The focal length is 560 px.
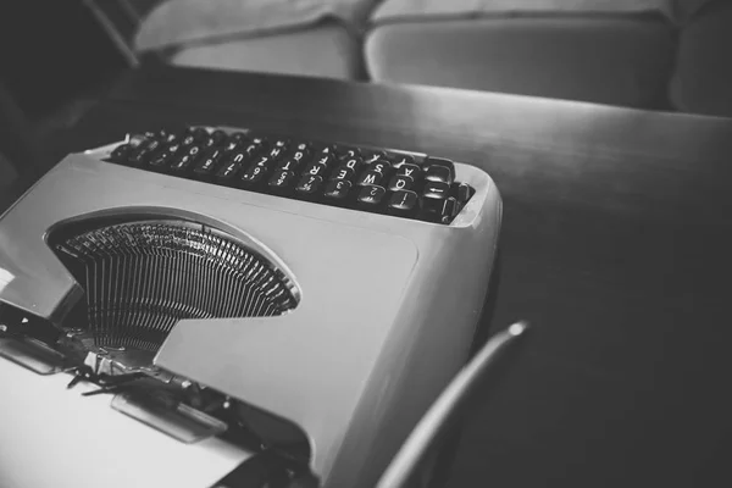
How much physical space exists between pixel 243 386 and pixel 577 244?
280 mm

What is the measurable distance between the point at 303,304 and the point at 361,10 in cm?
84

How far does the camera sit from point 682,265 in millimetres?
413

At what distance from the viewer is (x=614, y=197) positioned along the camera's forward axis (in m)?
0.47

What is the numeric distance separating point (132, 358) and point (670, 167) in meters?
0.46

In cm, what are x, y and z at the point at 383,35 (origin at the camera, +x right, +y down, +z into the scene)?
(3, -38, 102)

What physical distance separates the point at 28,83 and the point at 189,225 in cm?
159

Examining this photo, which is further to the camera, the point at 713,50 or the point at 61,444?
the point at 713,50

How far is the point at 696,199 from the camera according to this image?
1.49 feet

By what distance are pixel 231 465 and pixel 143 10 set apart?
1632mm

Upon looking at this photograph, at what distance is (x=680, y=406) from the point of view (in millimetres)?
345

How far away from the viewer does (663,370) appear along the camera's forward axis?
0.36 m

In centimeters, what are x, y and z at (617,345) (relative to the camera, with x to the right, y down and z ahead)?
(17, 7, 38)

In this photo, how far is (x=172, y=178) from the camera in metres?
0.47

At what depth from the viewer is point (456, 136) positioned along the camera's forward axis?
22.2 inches

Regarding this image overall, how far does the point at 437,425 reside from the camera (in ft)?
0.72

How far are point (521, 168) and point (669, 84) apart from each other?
508mm

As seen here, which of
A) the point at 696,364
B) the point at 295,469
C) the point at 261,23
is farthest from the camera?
the point at 261,23

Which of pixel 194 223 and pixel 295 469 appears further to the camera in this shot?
pixel 194 223

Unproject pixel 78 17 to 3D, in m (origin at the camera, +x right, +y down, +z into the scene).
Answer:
(-0.88, -0.69, 1.72)

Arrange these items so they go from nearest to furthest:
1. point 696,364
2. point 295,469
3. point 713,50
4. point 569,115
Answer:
point 295,469 → point 696,364 → point 569,115 → point 713,50

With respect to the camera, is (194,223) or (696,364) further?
(194,223)

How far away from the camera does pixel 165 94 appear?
31.1 inches
